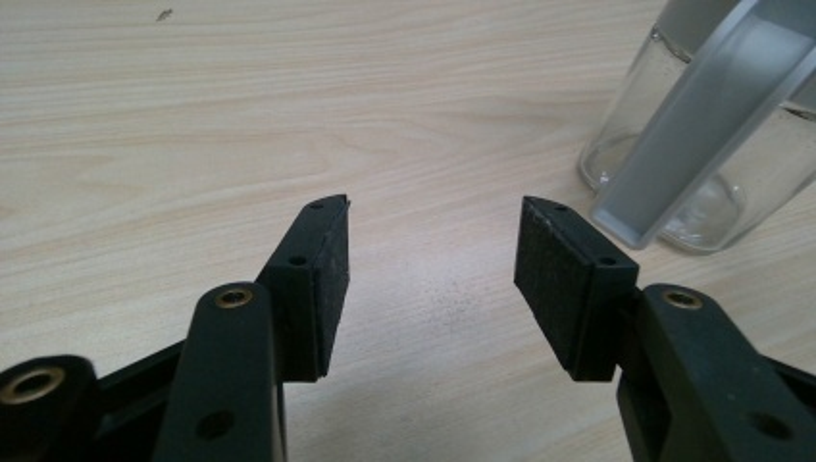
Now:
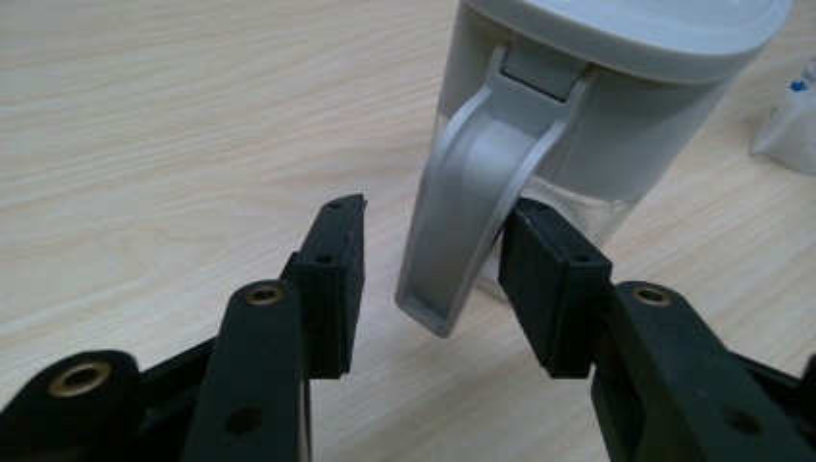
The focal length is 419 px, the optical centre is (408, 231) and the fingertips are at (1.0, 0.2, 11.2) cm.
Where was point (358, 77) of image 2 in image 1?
[507, 40]
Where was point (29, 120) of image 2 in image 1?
[220, 38]
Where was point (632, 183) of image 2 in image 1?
out of view
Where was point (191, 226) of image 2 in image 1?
[367, 138]
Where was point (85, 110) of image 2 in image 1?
[265, 36]
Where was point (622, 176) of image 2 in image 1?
out of view
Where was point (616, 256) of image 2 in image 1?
[779, 226]
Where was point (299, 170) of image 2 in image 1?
[459, 108]
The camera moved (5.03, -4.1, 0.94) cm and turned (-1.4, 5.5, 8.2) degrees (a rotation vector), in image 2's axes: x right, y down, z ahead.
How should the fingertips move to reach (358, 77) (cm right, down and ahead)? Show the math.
Match in image 1: (507, 40)
Lens distortion: small
Corrected for the turn = (507, 40) rotated by (1.4, -5.5, -8.2) degrees = (438, 21)
Shift in x = 438 − 358 = 80 px
Pixels from centre = 438 − 408 = 30 px
Depth = (focal length × move right − pixels from centre × move ahead) ÷ shift = (419 × 5.03 − 30 × 0.94) ÷ 80 = (2107.57 − 28.2) ÷ 80 = 2079.37 ÷ 80 = 26.0 cm
Right of the camera = (x − centre x) × depth ÷ focal length = (358 − 408) × 26.0 ÷ 419 = -3.1 cm
Down from the camera = (y − centre y) × depth ÷ focal length = (77 − 231) × 26.0 ÷ 419 = -9.6 cm
Offset = (right, down, depth) − fingertips = (-3.1, -9.6, 26.0) − (1.0, 0.2, 11.2) = (-4.1, -9.8, 14.8) cm
If I closed now, would that point be between the fingertips? no
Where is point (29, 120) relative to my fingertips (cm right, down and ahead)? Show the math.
Match in image 1: (220, 38)
Lens distortion: small
Corrected for the turn = (220, 38) rotated by (1.4, -5.5, -8.2) degrees = (138, 49)
Shift in x = 138 − 29 = 109 px
Pixels from centre = 138 − 408 = -270 px
Depth = (focal length × move right − pixels from centre × move ahead) ÷ shift = (419 × 5.03 − (-270) × 0.94) ÷ 109 = (2107.57 − (-253.8)) ÷ 109 = 2361.37 ÷ 109 = 21.7 cm
Right of the camera ≈ -19.8 cm
Down from the camera ≈ -5.8 cm
Offset = (right, down, depth) − fingertips = (-19.8, -5.8, 21.7) − (1.0, 0.2, 11.2) = (-20.8, -6.0, 10.5) cm
If I closed now, would that point be between the fingertips? no
